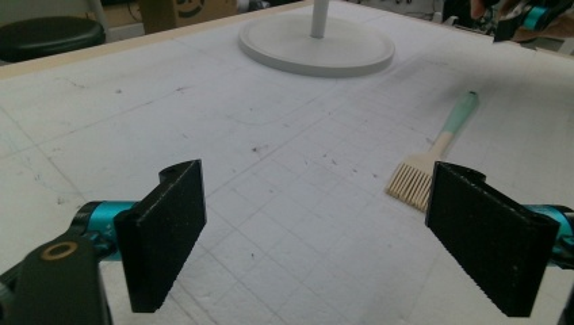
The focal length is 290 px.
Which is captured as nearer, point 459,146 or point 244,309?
point 244,309

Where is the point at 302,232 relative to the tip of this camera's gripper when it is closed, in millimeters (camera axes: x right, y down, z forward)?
(-1, 32, 52)

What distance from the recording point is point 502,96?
1.057ft

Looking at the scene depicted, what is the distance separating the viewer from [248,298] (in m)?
0.135

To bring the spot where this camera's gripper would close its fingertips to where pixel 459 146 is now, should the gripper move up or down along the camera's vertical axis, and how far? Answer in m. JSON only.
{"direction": "up", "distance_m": 0.020}

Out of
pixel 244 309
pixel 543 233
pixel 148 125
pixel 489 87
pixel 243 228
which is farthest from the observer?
pixel 489 87

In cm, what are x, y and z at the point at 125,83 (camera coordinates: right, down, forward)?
(-15.7, -7.7, 28.4)

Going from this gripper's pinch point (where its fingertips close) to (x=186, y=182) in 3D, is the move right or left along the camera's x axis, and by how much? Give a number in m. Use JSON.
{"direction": "left", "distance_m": 0.041}

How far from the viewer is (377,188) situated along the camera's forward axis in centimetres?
19.6

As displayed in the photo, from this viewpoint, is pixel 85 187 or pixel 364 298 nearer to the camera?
pixel 364 298

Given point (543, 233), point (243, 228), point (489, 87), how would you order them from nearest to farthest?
point (543, 233) → point (243, 228) → point (489, 87)

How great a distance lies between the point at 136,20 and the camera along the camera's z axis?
2.336 meters

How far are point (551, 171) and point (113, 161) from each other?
32.3cm

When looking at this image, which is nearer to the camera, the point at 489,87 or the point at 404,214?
the point at 404,214

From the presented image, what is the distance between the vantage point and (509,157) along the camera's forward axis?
0.234 metres

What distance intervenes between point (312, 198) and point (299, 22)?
350 mm

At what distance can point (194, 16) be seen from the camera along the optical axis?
1.618 meters

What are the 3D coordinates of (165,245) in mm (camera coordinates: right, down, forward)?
(-32, 22, 77)

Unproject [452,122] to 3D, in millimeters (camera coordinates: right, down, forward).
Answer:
(151, -37, 267)

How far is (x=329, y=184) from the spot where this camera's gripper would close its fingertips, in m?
0.085

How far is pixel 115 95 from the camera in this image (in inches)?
10.43

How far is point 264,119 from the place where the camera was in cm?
25.1

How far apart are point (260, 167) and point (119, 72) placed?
206 mm

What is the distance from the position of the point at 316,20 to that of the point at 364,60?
0.295 ft

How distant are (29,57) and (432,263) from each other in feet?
3.651

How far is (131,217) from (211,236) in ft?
0.316

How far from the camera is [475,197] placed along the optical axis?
7.7 centimetres
